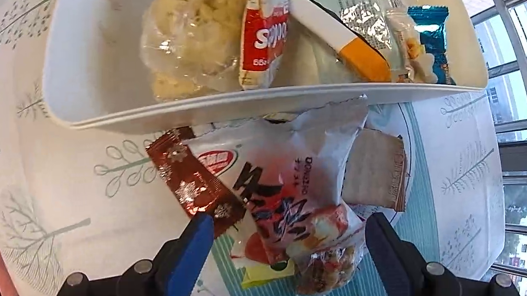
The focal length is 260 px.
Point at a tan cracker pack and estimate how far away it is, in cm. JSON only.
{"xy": [376, 172], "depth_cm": 19.4}
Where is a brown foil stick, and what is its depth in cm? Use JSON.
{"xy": [192, 185], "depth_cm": 16.4}
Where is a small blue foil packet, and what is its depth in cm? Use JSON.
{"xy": [430, 39], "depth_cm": 16.0}
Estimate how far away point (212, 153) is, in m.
0.122
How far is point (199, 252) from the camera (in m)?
0.096
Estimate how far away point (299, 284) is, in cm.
18.8
